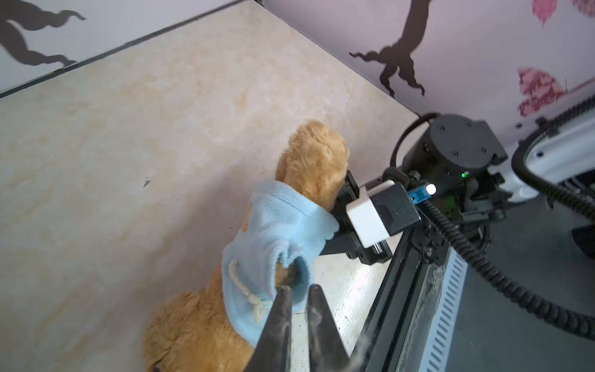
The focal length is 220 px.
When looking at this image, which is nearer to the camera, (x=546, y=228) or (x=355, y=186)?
(x=355, y=186)

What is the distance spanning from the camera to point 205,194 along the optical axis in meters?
0.38

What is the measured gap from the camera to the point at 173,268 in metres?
0.32

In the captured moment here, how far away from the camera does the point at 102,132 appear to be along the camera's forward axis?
38.2 centimetres

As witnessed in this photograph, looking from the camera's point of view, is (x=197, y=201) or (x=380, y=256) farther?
(x=197, y=201)

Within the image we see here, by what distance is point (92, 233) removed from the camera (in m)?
0.32

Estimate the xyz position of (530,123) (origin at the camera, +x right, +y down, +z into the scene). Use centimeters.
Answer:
(57.2, -14.3, 51.8)

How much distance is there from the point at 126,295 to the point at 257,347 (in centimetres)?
33.2

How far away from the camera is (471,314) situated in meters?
0.38

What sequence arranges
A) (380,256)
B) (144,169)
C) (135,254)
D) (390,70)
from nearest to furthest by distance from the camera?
(380,256)
(135,254)
(144,169)
(390,70)

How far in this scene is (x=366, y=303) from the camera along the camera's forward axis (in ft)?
1.18

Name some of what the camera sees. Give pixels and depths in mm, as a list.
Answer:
- teddy bear (316, 161): 194 mm

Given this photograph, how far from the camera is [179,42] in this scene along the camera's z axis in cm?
51.7

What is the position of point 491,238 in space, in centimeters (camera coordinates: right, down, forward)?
(40.4, 10.2, 45.0)

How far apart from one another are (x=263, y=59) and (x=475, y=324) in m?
0.69

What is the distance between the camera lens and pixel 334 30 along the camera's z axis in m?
0.64

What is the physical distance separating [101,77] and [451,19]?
0.77m

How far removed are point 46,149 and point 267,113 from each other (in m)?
0.38
